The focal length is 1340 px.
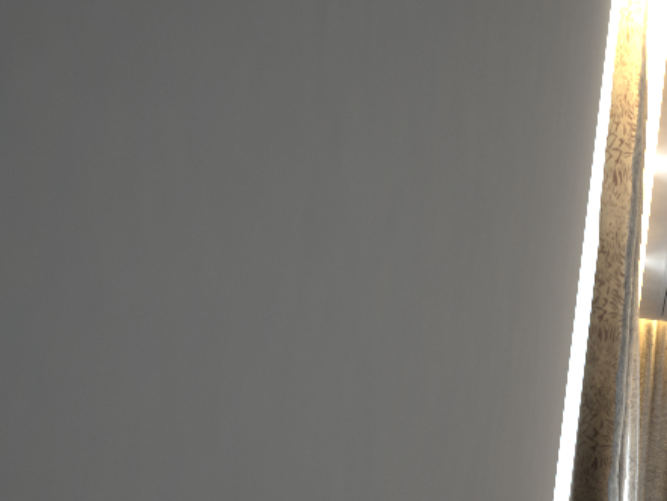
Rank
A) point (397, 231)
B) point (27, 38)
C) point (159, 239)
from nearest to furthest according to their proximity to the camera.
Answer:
point (27, 38), point (159, 239), point (397, 231)

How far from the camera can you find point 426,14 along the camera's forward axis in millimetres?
1230

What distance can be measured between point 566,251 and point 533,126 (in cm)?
140

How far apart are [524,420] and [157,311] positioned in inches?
89.6

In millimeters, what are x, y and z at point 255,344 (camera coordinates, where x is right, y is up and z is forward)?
(-45, -55, 789)

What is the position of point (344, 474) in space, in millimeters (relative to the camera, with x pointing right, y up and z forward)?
(9, -179, 1065)

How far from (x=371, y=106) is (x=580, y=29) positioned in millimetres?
2386

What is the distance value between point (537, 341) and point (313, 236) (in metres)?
2.15

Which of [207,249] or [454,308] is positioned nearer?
[207,249]

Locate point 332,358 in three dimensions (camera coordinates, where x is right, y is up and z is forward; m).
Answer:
(0.00, -0.08, 0.99)

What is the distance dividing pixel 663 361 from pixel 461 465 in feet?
35.6

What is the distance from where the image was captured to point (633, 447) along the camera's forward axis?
34.1ft

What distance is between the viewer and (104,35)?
1.80ft

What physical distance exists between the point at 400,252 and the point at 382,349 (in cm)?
10

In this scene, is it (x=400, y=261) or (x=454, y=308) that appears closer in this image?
(x=400, y=261)

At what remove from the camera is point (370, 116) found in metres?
1.04

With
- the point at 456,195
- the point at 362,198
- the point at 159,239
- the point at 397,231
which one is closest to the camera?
the point at 159,239

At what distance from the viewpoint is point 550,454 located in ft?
12.9

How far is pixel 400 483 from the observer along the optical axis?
1.33 m

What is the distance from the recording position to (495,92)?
1783mm

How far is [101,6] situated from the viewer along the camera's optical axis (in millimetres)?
544

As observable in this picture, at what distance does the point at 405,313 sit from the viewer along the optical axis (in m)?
1.27

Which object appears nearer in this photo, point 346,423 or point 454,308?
point 346,423
